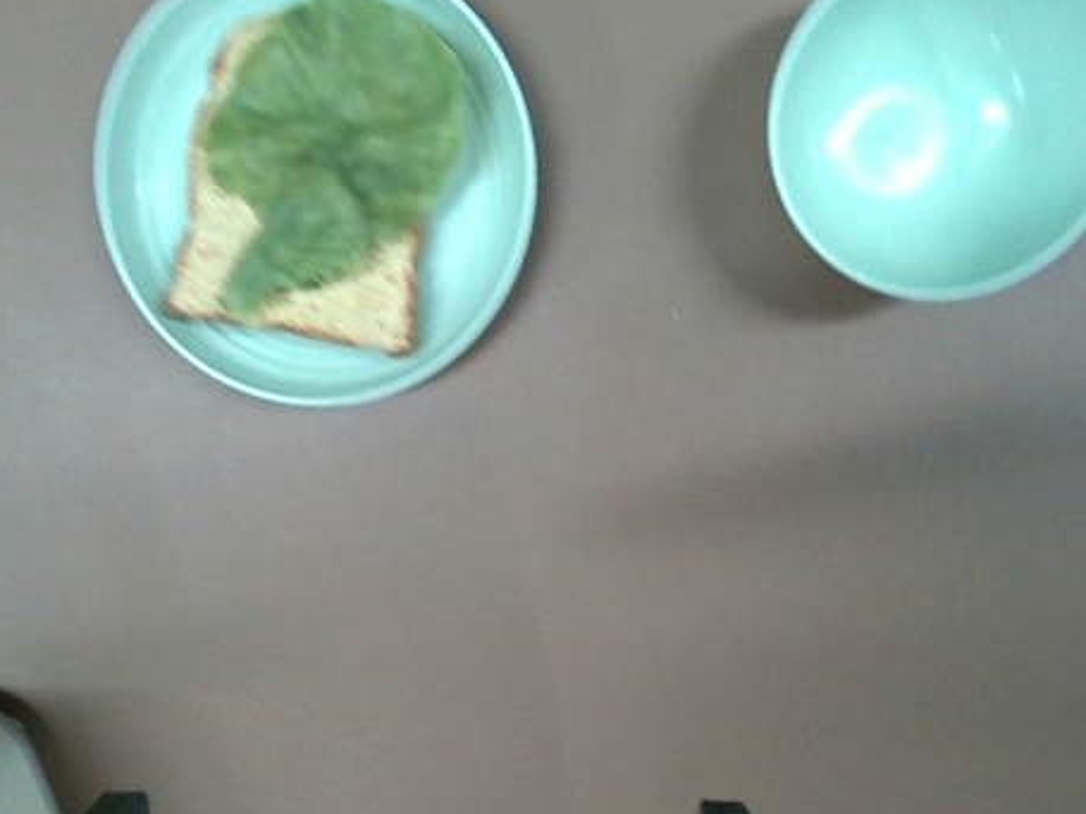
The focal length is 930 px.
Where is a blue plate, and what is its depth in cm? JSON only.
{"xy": [483, 223], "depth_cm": 41.7}
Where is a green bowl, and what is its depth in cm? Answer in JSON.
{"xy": [948, 120], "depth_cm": 38.8}
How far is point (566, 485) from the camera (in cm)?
44.8
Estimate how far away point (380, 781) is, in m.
0.488
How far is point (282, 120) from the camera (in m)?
0.401
